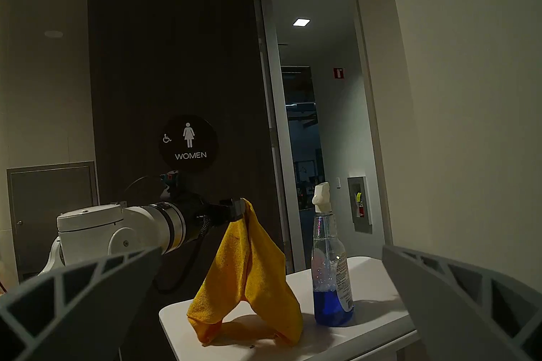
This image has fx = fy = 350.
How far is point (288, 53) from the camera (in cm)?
408.4
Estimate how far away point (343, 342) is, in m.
0.575
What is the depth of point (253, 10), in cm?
200.4
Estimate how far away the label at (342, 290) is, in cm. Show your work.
Physical span ~ 10.3 cm
Endpoints: (338, 259), (345, 311)
Span in the image = sqrt((345 - 338)**2 + (311 - 259)**2) = 52 px
Depth = focal length * physical span / span in the image = 350 * 10.3 / 52 = 69.3 cm
